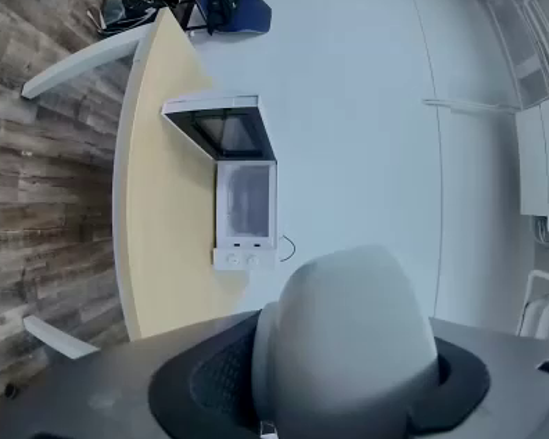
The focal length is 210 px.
<question>depth of point (259,284)
[A] 2.661 meters
[B] 1.348 meters</question>
<answer>B</answer>
<question>Quick one: depth of point (347,35)?
[A] 1.139 meters
[B] 0.448 meters
[C] 1.815 meters
[D] 0.714 meters</question>
<answer>A</answer>
<question>Please tell me the depth of point (254,226) as seen from the camera.
[A] 1.258 meters
[B] 2.001 meters
[C] 0.497 meters
[D] 0.791 meters</question>
<answer>D</answer>
<question>At what distance from the camera does point (340,241) appear?
[A] 8.866 meters
[B] 1.264 meters
[C] 4.632 meters
[D] 2.420 meters</question>
<answer>B</answer>
<question>Please report the distance between the lens and point (499,173).
[A] 1.061 meters
[B] 2.156 meters</question>
<answer>A</answer>
<question>Work out how far point (394,162) is from the camera's viewpoint.
[A] 1.179 meters
[B] 0.649 meters</question>
<answer>A</answer>
<question>how far away is point (442,108) from the camera in this shot
[A] 0.508 meters
[B] 1.092 meters</question>
<answer>B</answer>
<question>Estimate the distance that separates point (259,284) and point (442,108).
[A] 1.166 meters
[B] 1.809 meters</question>
<answer>B</answer>
